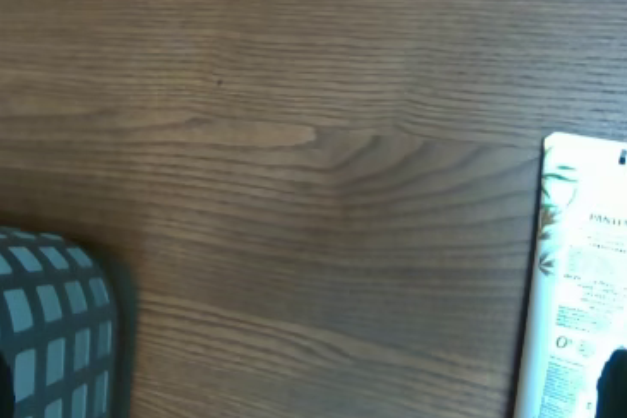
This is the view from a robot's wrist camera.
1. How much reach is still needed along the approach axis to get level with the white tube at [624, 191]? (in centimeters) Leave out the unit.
17.9
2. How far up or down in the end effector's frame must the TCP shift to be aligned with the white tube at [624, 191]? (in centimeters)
down 5.3
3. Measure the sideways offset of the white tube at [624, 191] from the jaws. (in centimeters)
right 16.6
